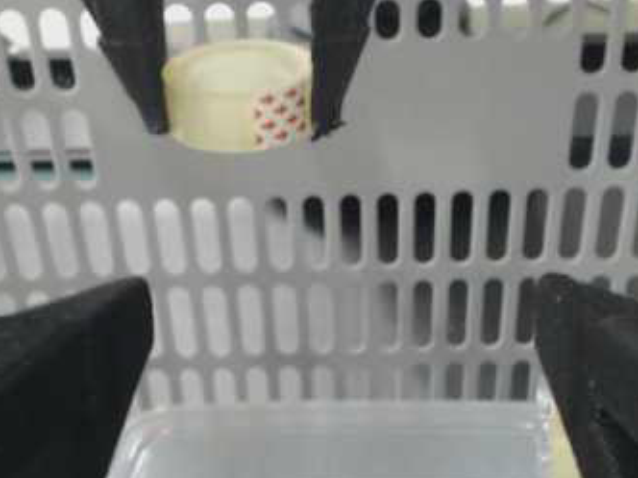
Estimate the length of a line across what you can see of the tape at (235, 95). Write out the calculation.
Real size ~ 3.0 cm
Edge pixels: (166, 95), (308, 95)
Apparent size = 308 - 166 = 142 px
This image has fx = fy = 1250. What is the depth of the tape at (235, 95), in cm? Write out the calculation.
Distance from the camera = focal length * real size / apparent size = 1250 * 3.0 / 142 = 26.4 cm
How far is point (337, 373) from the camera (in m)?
0.43
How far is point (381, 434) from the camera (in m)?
0.42
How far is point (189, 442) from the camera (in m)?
0.42
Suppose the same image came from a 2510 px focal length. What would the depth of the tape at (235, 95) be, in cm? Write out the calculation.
Distance from the camera = focal length * real size / apparent size = 2510 * 3.0 / 142 = 53.0 cm
